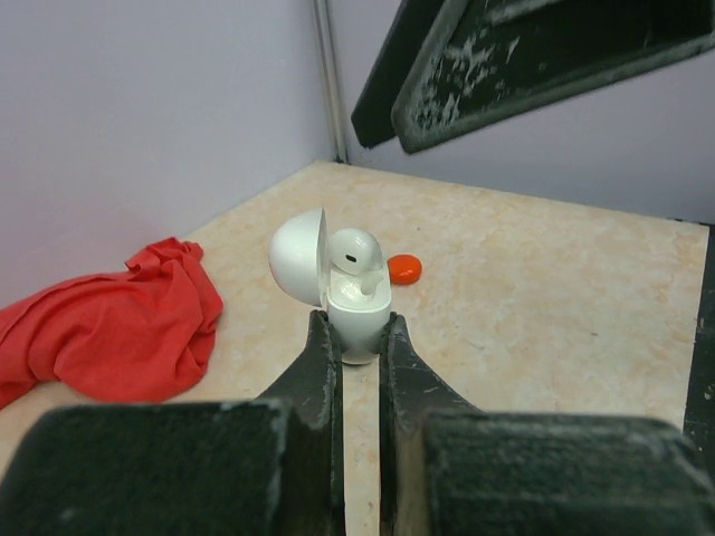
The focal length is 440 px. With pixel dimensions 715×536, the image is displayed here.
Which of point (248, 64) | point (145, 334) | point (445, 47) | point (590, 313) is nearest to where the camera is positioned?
point (445, 47)

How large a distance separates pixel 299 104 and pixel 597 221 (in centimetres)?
58.2

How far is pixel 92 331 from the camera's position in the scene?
0.440 m

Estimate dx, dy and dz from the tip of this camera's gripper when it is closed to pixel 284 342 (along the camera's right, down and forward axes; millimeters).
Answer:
(-90, 64, 345)

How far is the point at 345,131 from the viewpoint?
0.954 meters

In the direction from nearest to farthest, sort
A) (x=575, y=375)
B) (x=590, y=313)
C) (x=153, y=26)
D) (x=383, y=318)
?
(x=383, y=318)
(x=575, y=375)
(x=590, y=313)
(x=153, y=26)

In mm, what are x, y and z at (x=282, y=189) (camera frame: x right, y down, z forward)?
(-157, -153, 843)

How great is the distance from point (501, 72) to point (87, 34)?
625mm

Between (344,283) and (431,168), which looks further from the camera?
(431,168)

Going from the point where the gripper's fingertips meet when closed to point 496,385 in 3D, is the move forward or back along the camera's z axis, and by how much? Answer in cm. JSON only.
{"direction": "forward", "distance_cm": 26.5}

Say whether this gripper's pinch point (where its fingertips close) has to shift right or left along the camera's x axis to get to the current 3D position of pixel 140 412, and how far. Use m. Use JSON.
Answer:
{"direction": "left", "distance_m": 0.019}

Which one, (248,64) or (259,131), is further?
(259,131)

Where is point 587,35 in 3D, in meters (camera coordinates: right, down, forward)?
(0.056, -0.058, 0.108)

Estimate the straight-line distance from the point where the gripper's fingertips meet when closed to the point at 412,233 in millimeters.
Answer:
517

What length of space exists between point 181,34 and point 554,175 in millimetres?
631

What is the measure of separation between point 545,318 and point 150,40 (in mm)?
634

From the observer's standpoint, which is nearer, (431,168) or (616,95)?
(616,95)

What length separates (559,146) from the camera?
713 millimetres

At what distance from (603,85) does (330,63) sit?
85.0 centimetres

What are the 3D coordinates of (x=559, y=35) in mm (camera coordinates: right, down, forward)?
(48, -58, 106)

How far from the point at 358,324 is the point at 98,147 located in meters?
0.611

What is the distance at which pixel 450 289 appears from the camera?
53.8 centimetres

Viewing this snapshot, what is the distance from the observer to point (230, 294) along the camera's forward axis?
0.581 meters

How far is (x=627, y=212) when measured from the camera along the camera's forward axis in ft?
2.308

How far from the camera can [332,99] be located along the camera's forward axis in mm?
909

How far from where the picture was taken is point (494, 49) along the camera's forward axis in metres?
0.105

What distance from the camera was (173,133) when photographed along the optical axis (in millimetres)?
669
